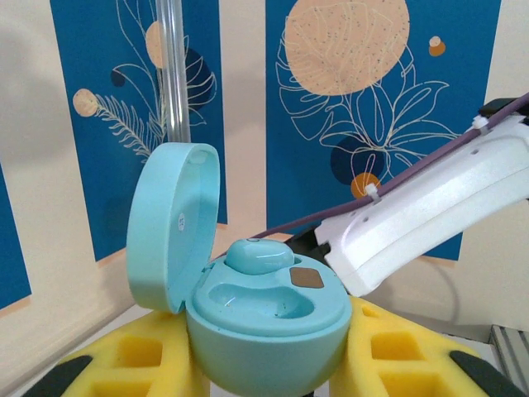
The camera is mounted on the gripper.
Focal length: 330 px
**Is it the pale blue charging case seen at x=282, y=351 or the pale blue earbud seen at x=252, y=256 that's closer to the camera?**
the pale blue charging case

